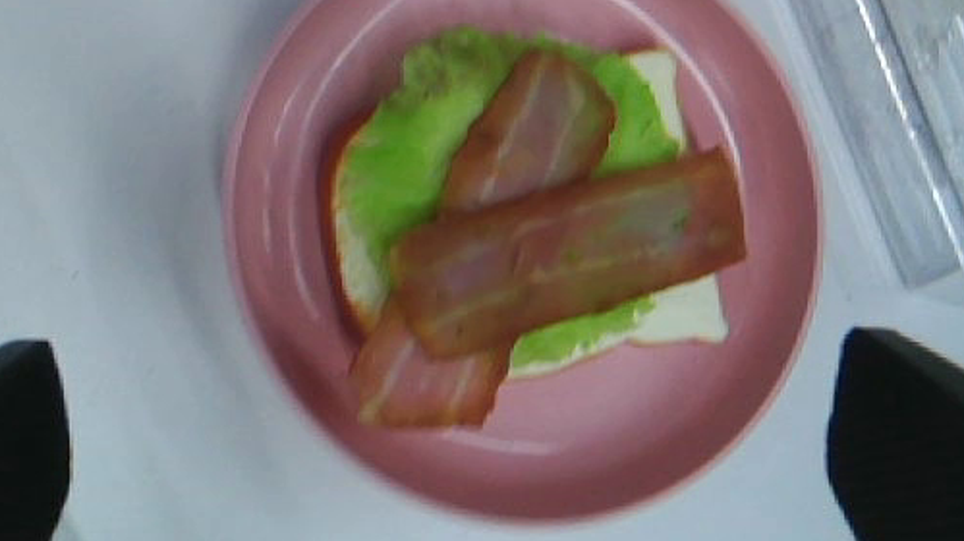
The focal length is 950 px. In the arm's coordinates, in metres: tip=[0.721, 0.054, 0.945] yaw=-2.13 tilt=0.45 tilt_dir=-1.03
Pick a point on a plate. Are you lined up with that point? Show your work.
Plate: at (609, 433)
Spot straight below the gripper: (304, 264)
Error right in the picture ≈ 0.110 m
Error up in the picture ≈ -0.061 m
Picture right, in the arm's axes = (cos(yaw), sin(yaw)) = (cos(-2.13), sin(-2.13)) = (-0.531, -0.848)
Picture up, in the arm's axes = (-sin(yaw), cos(yaw)) = (0.848, -0.531)
Move = error right × picture right + error up × picture up = 0.110 × (-0.531, -0.848) + (-0.061) × (0.848, -0.531) = (-0.110, -0.061) m
Goal = tip + move = (0.721, 0.054) + (-0.110, -0.061) = (0.611, -0.007) m
Distance to move = √((-0.110)² + (-0.061)²) = 0.126 m
Lined up (within 0.02 m)? 0.126 ≥ 0.02, so no
